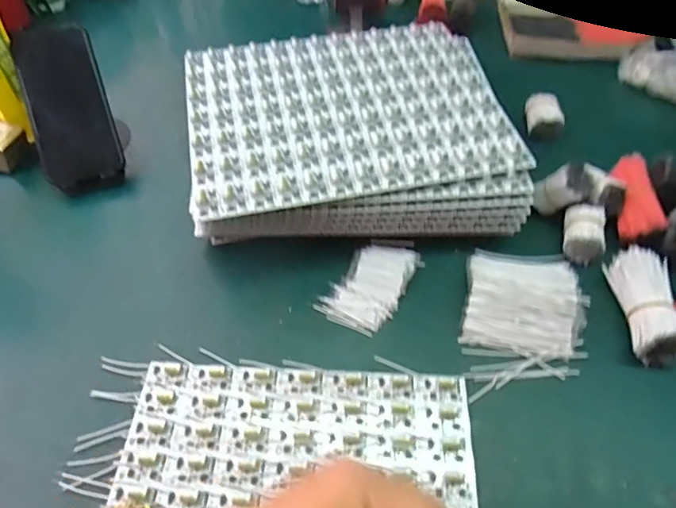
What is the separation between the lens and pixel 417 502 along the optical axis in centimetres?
21.6

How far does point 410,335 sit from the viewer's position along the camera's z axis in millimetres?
420

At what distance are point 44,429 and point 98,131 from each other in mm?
295

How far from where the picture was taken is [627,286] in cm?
42.3

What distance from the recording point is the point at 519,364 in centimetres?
40.0

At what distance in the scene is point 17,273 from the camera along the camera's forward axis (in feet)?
1.623

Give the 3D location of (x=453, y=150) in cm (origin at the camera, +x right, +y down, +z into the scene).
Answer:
(10.2, -9.1, 45.3)

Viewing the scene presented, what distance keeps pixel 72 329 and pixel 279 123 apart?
0.257 metres

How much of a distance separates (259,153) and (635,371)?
1.164 ft

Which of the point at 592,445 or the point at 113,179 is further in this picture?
the point at 113,179

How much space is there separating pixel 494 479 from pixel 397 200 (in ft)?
0.735

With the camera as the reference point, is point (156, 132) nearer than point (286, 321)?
No

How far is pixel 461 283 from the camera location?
0.447 meters

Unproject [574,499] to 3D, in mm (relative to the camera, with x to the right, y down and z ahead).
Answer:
(157, 163, 341)

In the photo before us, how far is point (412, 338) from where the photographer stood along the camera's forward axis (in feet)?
1.374

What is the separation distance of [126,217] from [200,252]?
97mm

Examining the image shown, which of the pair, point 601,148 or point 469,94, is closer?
point 469,94

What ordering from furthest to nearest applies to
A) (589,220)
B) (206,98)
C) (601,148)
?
(601,148) > (206,98) > (589,220)

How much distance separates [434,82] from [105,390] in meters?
0.408

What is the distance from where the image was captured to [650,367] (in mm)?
403

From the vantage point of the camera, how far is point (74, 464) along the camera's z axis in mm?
357

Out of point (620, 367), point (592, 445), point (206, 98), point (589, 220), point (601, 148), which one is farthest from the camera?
point (601, 148)

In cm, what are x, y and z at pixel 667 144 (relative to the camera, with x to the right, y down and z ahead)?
(38.9, -12.9, 60.7)
